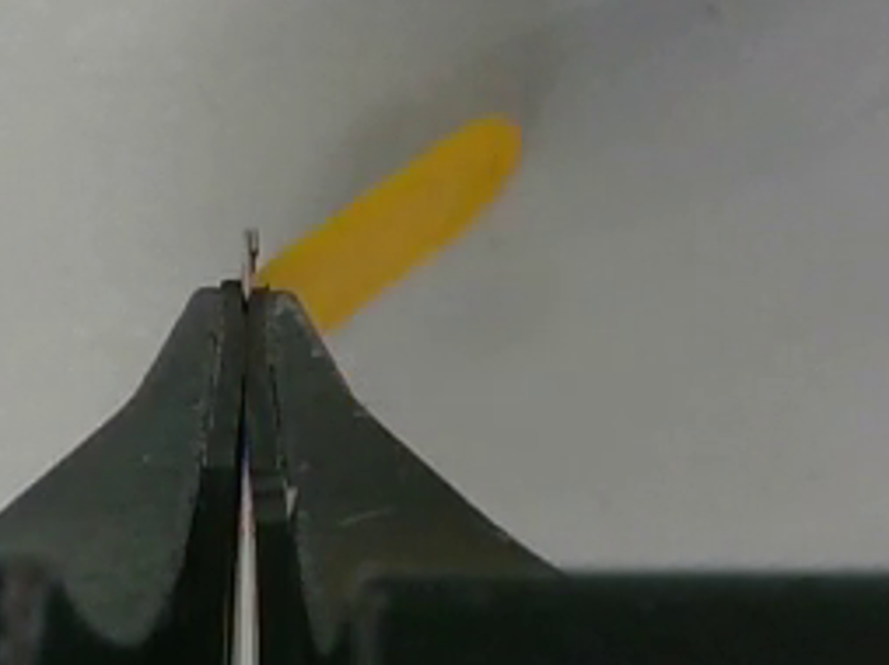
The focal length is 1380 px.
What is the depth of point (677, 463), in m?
0.193
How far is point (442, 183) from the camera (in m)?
0.183
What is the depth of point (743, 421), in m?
0.190
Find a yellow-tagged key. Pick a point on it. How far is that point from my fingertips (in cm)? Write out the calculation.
Where the fingertips would meet: at (246, 310), depth ≈ 14.9 cm
Yellow-tagged key: at (418, 208), depth ≈ 18.3 cm
Ahead = object depth − fingertip depth = 18.3 − 14.9 = 3.4 cm
Right of the fingertips ≈ 2.3 cm
Down from the fingertips ≈ -1.0 cm
Straight-line distance = √(ahead² + right² + down²) = √(3.4² + 2.3² + (-1.0)²) = 4.2 cm
